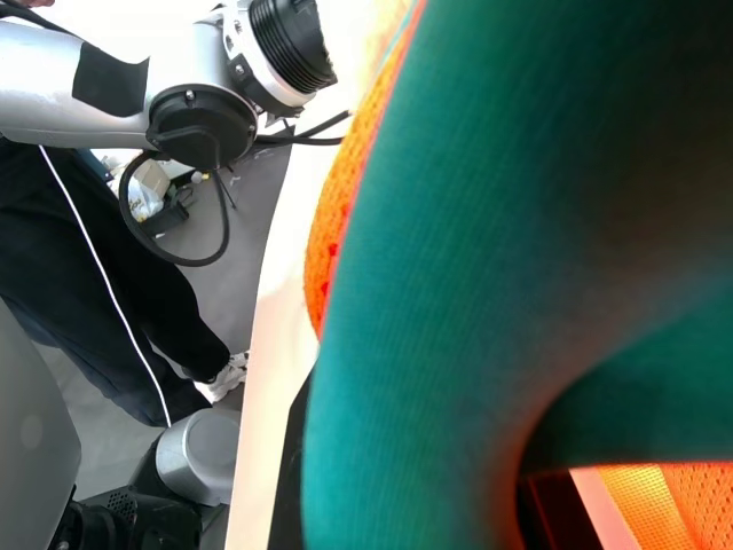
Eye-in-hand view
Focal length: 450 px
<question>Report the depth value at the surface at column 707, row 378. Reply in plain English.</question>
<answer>Somewhere near 5.7 centimetres.</answer>
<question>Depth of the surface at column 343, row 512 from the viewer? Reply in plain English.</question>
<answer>I'd say 5.4 centimetres.</answer>
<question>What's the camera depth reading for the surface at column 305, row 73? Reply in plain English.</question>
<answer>The depth is 25.4 centimetres.</answer>
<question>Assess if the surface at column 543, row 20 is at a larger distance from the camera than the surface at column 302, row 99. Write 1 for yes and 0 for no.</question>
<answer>0</answer>
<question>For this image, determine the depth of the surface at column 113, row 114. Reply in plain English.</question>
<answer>Somewhere near 26.5 centimetres.</answer>
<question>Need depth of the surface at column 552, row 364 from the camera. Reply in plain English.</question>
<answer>Looks like 5.5 centimetres.</answer>
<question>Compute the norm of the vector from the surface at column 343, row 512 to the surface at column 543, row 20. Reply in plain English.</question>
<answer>Close to 5.6 centimetres.</answer>
